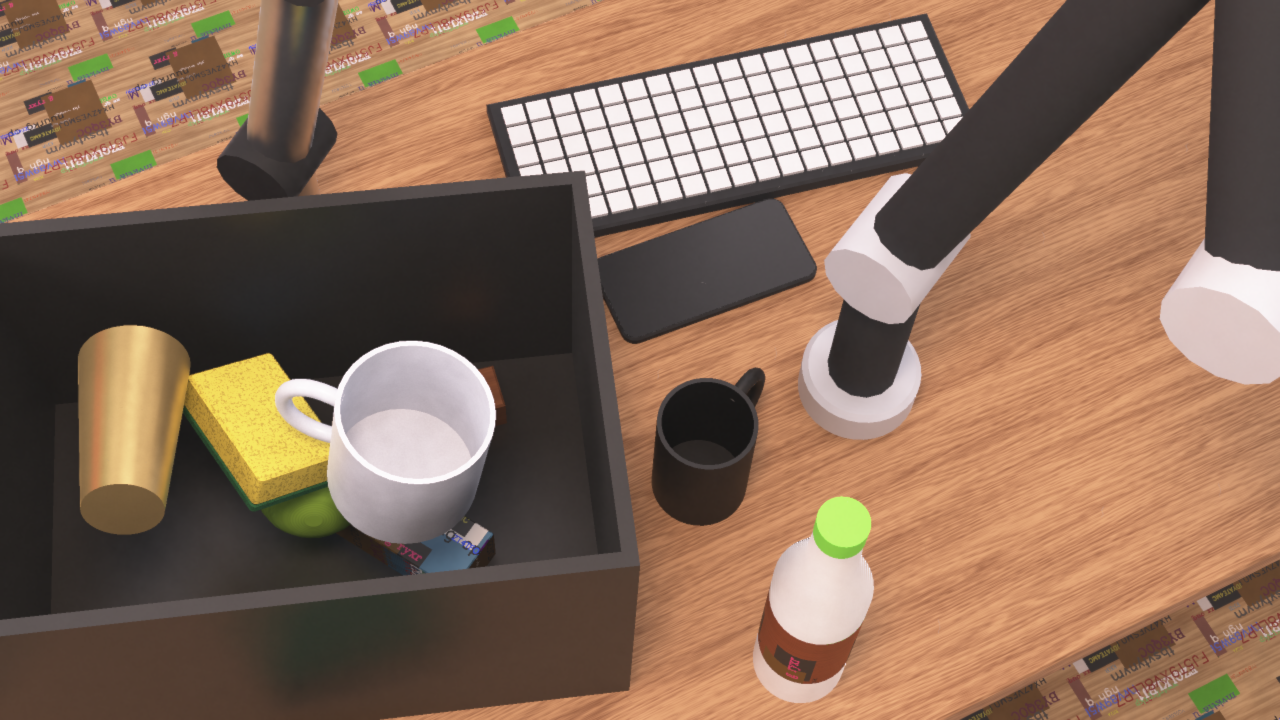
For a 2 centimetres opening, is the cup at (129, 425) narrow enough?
no
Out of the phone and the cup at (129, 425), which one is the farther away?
the phone
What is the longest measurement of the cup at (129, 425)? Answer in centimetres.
12.4 centimetres
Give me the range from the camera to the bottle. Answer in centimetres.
105.0 centimetres
